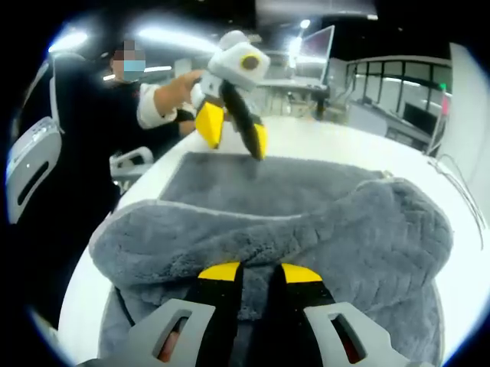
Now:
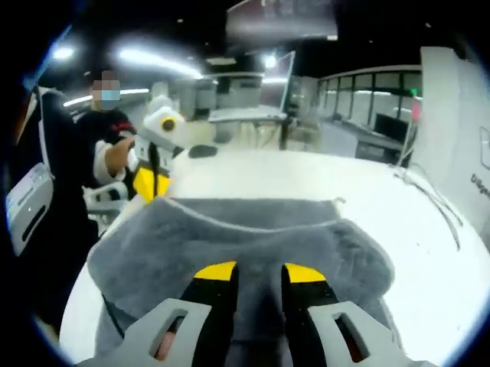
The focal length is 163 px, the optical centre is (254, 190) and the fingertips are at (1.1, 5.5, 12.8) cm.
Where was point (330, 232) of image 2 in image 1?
[392, 192]
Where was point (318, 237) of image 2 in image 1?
[381, 195]
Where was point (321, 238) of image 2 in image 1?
[383, 197]
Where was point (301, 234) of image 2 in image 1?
[365, 191]
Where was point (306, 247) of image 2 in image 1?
[370, 206]
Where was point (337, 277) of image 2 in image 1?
[405, 242]
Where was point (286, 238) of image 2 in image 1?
[349, 196]
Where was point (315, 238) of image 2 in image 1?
[377, 197]
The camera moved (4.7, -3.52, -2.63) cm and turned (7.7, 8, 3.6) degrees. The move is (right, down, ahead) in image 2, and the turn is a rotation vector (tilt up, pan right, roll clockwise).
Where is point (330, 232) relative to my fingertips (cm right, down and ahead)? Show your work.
Match in image 1: (392, 192)
Lens distortion: too large to triangulate
Estimated depth ~ 19.6 cm
Right of the camera ~ 10.2 cm
Down from the camera ~ 5.8 cm
Offset = (right, down, depth) - fingertips = (10.2, 5.8, 19.6) - (1.1, 5.5, 12.8) = (9.1, 0.3, 6.8) cm
Between the fingers? no
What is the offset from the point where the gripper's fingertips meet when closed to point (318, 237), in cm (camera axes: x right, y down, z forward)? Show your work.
Match in image 1: (381, 195)
Lens distortion: too large to triangulate
Estimated depth ~ 19.4 cm
Right of the camera ~ 8.4 cm
Down from the camera ~ 6.2 cm
Offset = (right, down, depth) - fingertips = (8.4, 6.2, 19.4) - (1.1, 5.5, 12.8) = (7.3, 0.7, 6.6) cm
Between the fingers? no
